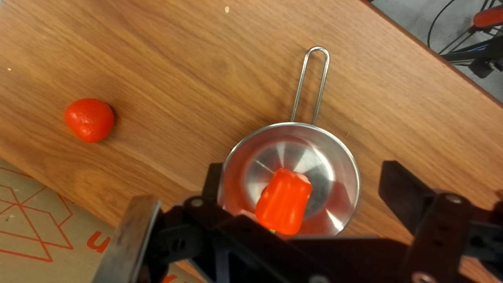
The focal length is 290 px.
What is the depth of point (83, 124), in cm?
26.4
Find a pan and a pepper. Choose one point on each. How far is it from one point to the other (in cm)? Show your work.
Pan: at (337, 161), depth ≈ 28.2 cm
Pepper: at (284, 202), depth ≈ 25.4 cm
Offset in the image plane ≈ 6.5 cm
Depth offset = 28.2 − 25.4 = 2.8 cm
Distance = √(offset in the image plane² + depth offset²) = √(6.5² + 2.8²) = 7.1 cm
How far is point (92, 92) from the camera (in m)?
0.291
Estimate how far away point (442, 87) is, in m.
0.272
